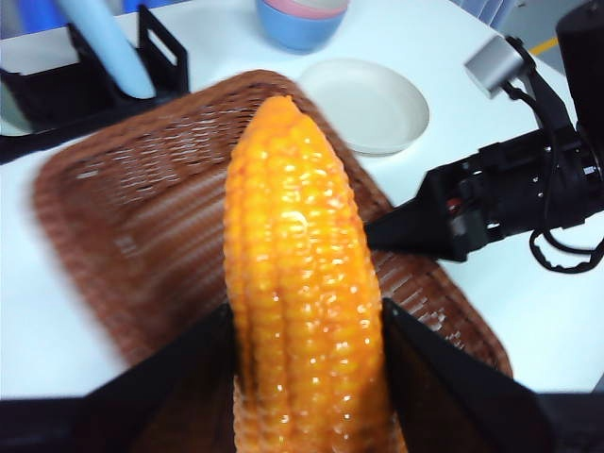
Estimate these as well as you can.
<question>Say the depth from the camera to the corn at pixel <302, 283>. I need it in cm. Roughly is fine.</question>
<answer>I'd estimate 11 cm.</answer>
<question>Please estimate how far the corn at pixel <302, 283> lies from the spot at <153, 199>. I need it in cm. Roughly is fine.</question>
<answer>Looks like 33 cm.</answer>
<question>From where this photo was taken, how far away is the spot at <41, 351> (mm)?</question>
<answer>About 375 mm.</answer>
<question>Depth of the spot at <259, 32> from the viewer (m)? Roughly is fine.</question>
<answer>It's about 0.73 m away.</answer>
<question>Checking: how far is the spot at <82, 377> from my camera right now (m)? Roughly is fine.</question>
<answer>Its depth is about 0.37 m.</answer>
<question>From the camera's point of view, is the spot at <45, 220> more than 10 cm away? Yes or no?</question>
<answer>Yes.</answer>
